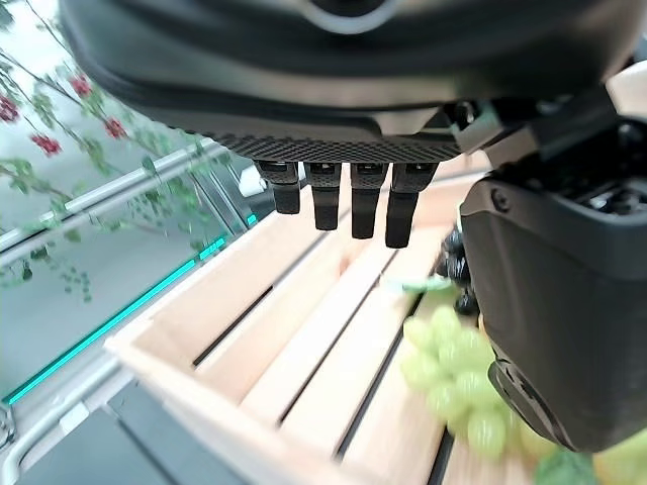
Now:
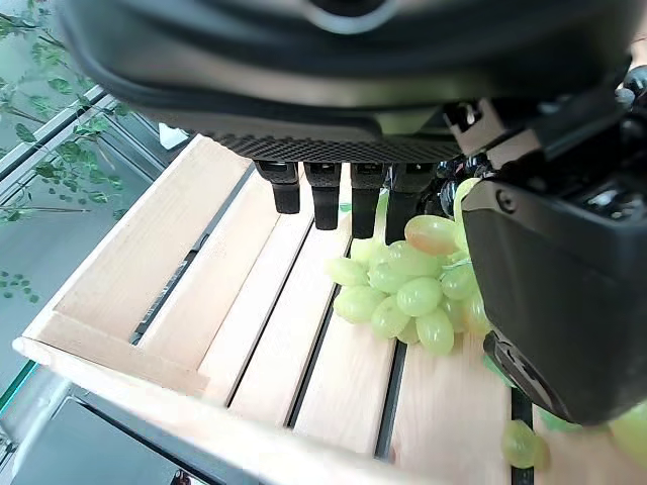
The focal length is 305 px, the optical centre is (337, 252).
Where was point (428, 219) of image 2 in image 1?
hidden
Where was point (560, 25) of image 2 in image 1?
on the gripper
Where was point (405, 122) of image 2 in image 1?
on the gripper
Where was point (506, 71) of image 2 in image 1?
on the gripper
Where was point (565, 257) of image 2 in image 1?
on the gripper
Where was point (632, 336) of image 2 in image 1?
on the gripper
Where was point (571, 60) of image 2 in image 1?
on the gripper
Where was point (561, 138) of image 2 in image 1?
on the gripper
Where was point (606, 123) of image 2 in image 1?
on the gripper
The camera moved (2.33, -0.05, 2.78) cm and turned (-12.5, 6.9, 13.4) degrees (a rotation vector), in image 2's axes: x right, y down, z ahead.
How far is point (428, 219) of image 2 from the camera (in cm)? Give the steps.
Match in image 1: hidden, so can't triangulate
Depth by eye ≈ 15.6 cm
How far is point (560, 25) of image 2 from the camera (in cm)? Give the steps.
Match in image 1: it moves with the camera, so can't triangulate
Depth by eye ≈ 3.7 cm
